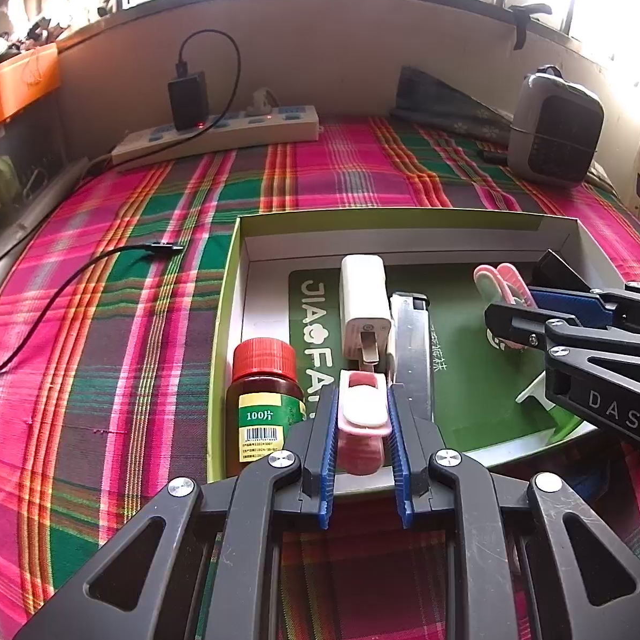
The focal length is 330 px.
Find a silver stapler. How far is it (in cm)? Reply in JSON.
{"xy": [412, 342], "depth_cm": 15.5}
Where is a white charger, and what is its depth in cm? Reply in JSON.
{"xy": [363, 305], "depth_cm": 13.8}
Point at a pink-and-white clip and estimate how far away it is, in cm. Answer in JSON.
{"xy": [363, 412], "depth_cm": 10.0}
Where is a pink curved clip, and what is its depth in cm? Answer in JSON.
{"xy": [499, 281], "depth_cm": 16.5}
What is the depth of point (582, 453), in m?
0.130
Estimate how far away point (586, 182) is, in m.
0.375
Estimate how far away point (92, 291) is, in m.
0.172
